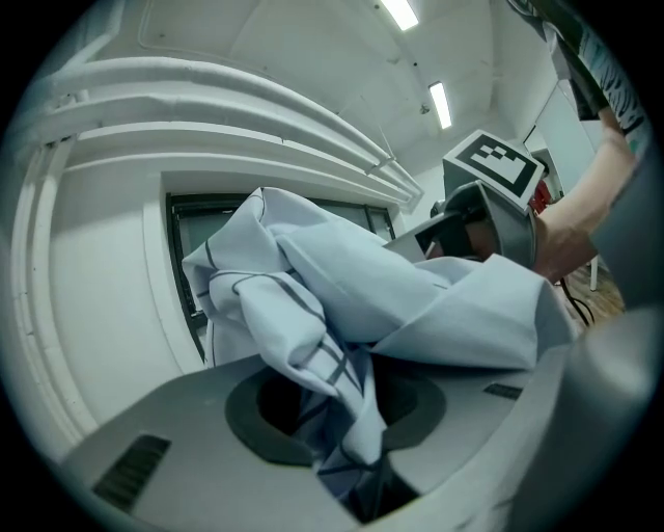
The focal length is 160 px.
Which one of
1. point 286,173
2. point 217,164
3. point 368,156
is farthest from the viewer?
point 368,156

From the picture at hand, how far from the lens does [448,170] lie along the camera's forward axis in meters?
0.090

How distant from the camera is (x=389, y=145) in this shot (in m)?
3.074

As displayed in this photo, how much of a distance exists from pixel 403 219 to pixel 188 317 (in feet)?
11.814

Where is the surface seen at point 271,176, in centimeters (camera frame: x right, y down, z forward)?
(-44.4, -66.4, 106.2)

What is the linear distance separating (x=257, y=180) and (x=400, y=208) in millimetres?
3066

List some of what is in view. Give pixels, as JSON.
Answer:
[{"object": "cloth", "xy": [342, 281]}]

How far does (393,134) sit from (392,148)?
52.9 centimetres

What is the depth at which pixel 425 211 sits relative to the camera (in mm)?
3430

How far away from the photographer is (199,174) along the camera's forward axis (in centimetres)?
72.3

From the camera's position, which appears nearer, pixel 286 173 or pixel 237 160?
pixel 237 160

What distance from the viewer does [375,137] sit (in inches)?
105.50

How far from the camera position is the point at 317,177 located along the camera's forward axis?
1.425m

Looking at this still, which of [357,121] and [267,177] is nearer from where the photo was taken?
[267,177]

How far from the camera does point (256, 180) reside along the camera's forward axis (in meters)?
1.044

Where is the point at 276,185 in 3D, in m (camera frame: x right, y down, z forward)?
(-0.451, -0.660, 1.211)

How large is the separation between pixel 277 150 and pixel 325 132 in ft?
1.341

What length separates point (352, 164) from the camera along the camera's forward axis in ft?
5.056
